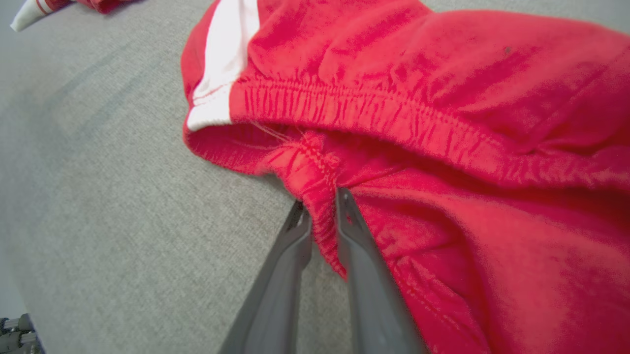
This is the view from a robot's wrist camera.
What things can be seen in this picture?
There is a red garment with a white stripe, two grey gripper fingers, a grey surface, some more red and white fabric at the top left, and a dark mechanical-looking object at the bottom left.
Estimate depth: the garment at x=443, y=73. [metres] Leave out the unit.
0.090
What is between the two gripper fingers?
A gathered edge of the red fabric is between the gripper fingers.
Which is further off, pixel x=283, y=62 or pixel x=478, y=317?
pixel x=283, y=62
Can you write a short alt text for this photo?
A robot gripper pinches the elasticated edge of a red garment with a white stripe on a grey surface.
